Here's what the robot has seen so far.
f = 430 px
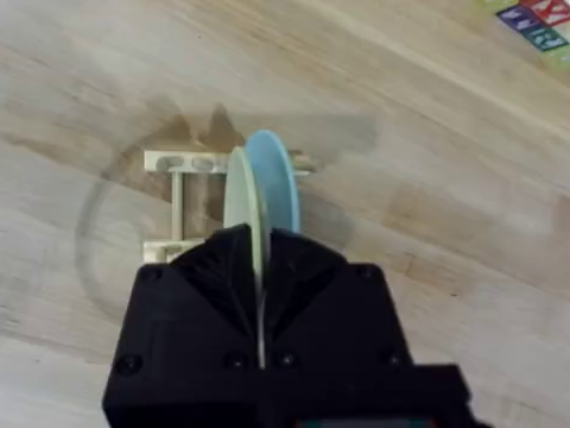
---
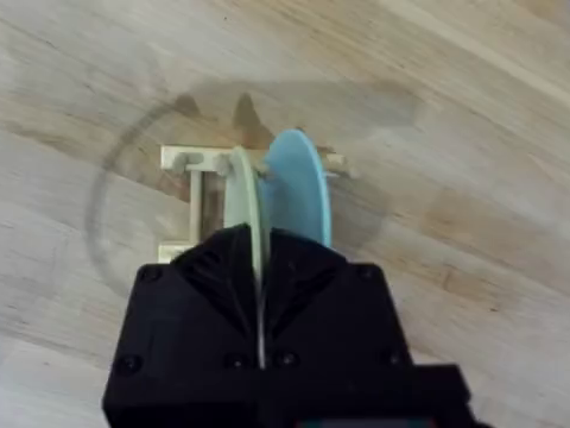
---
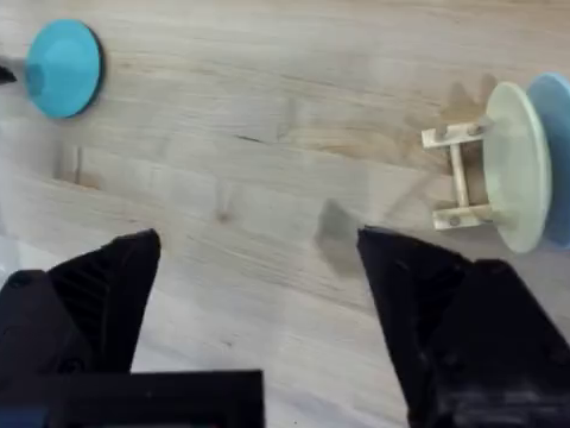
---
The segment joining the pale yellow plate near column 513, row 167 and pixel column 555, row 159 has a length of 0.024 m.
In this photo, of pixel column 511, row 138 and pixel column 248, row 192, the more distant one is pixel column 248, row 192.
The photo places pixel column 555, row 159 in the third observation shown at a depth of 0.282 m.
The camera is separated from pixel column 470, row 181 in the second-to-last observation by 0.349 m.
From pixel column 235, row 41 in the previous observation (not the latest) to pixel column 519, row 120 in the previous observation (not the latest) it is 0.226 m.
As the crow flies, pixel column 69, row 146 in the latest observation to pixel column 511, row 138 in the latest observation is 0.459 m.
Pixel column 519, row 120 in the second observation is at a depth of 0.348 m.
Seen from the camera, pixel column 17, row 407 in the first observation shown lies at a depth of 0.319 m.
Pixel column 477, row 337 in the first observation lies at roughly 0.423 m from the camera.
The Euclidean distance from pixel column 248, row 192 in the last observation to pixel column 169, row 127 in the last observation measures 0.116 m.
